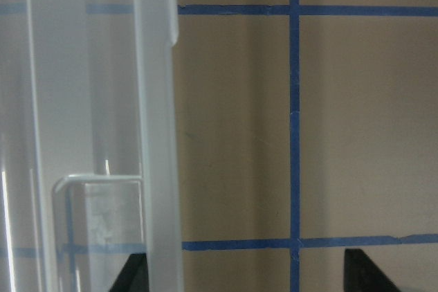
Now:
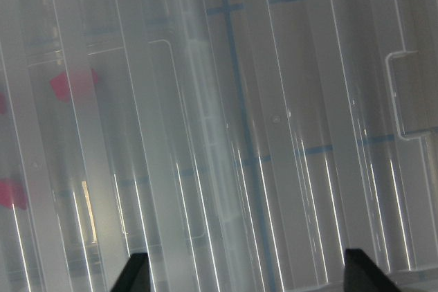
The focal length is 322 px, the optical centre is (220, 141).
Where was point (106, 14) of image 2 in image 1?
out of view
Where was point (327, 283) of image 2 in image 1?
out of view
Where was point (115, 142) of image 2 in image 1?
out of view
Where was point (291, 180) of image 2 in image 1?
hidden
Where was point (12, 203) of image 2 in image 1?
out of view
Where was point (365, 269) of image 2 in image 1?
on the gripper
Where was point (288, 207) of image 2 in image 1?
out of view
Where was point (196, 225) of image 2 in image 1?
out of view
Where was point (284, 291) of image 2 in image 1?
out of view
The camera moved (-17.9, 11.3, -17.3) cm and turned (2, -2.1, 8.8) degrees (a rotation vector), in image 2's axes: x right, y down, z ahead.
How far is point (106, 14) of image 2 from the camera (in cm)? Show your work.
In image 1: out of view, so can't triangulate
Depth ≈ 49.3 cm
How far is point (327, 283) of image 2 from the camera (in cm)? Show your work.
In image 1: out of view, so can't triangulate
Depth ≈ 50.6 cm
